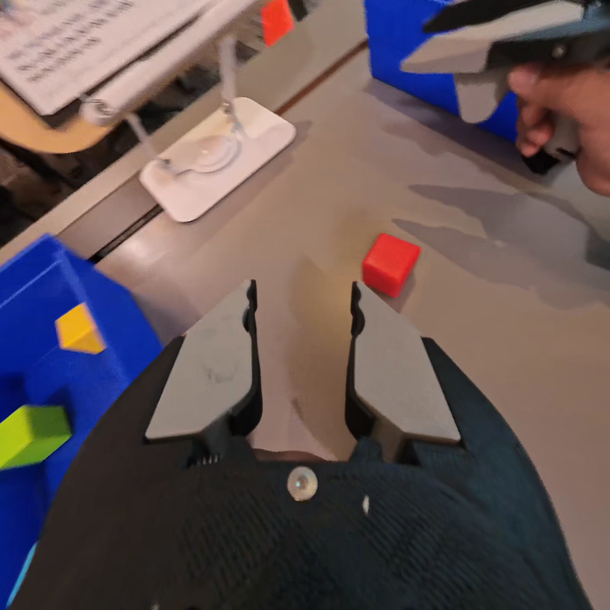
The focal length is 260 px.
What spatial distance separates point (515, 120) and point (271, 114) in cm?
32.6

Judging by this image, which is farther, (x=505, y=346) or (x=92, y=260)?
(x=92, y=260)

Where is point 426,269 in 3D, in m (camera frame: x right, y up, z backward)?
(0.129, 0.038, -0.271)

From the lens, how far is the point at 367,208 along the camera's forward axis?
31.3 cm

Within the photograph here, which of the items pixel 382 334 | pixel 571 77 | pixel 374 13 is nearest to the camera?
pixel 382 334

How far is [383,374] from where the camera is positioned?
7.8 cm

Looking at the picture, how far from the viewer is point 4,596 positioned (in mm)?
204

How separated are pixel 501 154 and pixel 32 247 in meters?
0.52

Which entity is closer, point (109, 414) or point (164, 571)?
point (164, 571)

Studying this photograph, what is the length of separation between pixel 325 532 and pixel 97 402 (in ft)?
1.15

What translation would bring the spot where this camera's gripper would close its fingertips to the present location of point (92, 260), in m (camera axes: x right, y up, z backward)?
(-0.319, 0.052, -0.232)

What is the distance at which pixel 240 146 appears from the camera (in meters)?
0.39

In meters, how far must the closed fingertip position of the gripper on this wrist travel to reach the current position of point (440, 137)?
0.32

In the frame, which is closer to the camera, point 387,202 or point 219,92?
point 387,202

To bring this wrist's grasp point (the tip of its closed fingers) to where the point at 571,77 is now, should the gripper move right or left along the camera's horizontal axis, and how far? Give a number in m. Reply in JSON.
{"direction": "right", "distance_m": 0.160}

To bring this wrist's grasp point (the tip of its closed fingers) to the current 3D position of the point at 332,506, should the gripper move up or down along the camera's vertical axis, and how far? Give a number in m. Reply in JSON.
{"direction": "down", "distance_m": 0.051}

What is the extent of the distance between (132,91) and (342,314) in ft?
0.92

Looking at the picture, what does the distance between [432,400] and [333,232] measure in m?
0.27

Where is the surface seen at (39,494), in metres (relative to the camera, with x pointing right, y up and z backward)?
(-0.274, -0.195, -0.264)

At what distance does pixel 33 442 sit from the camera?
0.808 ft

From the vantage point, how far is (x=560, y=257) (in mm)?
248

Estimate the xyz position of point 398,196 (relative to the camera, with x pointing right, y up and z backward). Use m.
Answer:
(0.113, 0.132, -0.310)

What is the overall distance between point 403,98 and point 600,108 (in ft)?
0.90

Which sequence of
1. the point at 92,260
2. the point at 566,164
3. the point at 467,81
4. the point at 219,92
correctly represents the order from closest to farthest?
the point at 467,81
the point at 566,164
the point at 92,260
the point at 219,92

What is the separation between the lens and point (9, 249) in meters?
0.42

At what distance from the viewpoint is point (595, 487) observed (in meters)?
0.19

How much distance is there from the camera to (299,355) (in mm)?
266
